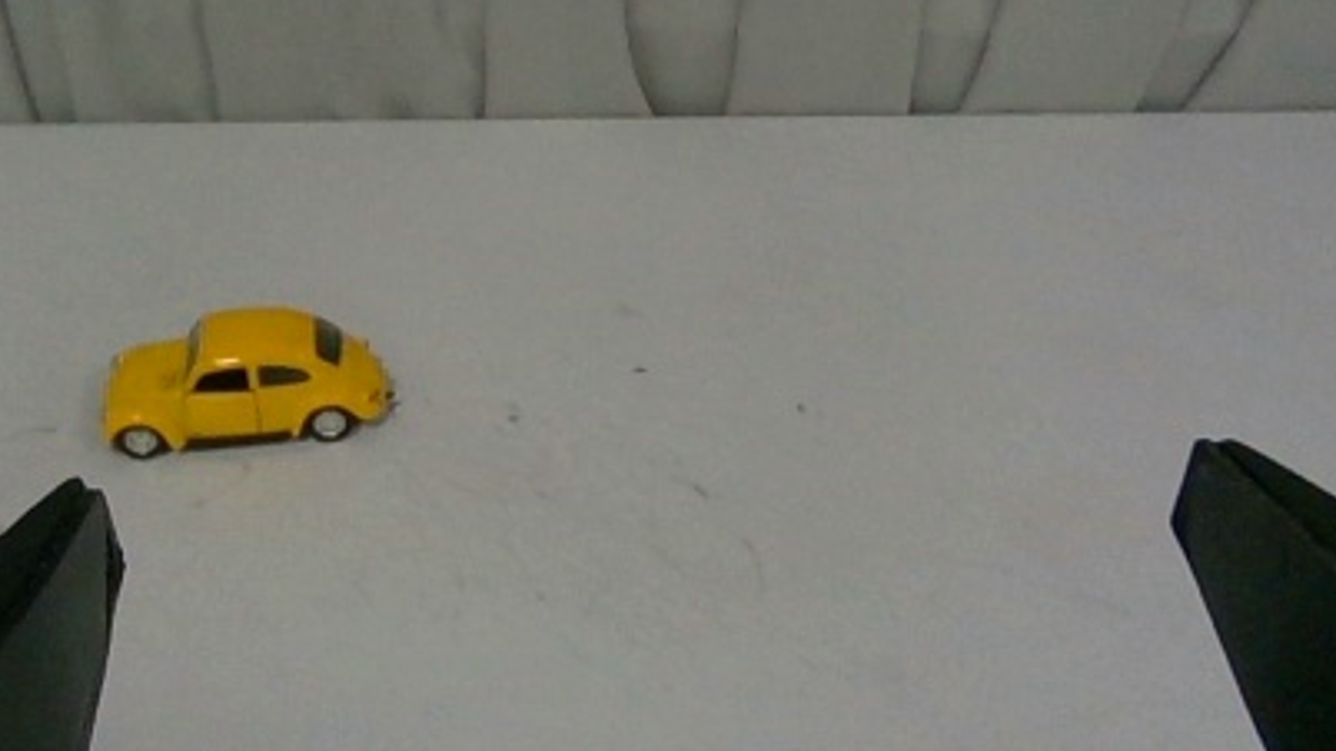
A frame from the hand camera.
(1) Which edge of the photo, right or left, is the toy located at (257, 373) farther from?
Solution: right
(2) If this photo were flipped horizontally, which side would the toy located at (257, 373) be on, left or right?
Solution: right
